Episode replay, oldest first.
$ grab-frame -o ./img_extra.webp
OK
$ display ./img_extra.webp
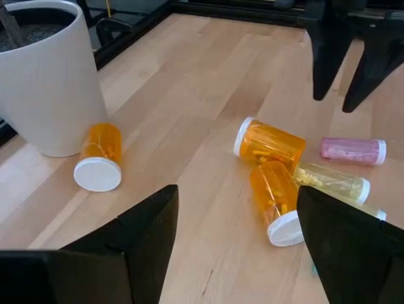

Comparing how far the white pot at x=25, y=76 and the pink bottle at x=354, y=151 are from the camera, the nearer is the white pot.
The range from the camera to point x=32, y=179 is 31.7cm.
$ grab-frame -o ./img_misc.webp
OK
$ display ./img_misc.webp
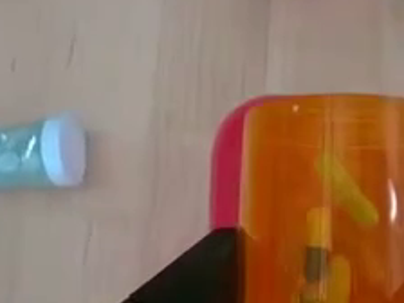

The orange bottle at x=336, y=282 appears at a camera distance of 9.1cm.
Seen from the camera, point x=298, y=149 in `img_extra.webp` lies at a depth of 27.4cm.
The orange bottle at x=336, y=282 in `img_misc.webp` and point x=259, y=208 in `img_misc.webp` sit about 1.8cm from each other.
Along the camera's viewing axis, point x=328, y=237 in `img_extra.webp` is 7.8cm out.
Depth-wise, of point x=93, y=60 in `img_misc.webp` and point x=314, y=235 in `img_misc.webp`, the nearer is point x=314, y=235 in `img_misc.webp`.
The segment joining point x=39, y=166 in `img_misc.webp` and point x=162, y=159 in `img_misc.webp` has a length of 4.7cm.
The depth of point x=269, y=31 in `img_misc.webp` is 24.9cm.
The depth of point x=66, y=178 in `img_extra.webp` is 31.4cm.
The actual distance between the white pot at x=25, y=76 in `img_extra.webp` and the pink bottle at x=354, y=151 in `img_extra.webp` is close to 33.1cm.
